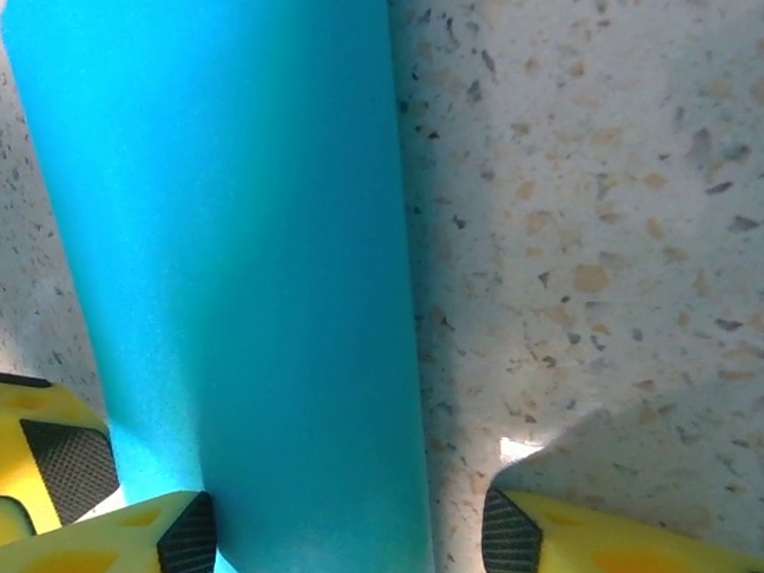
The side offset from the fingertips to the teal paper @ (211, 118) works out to 0.7 in to the left.
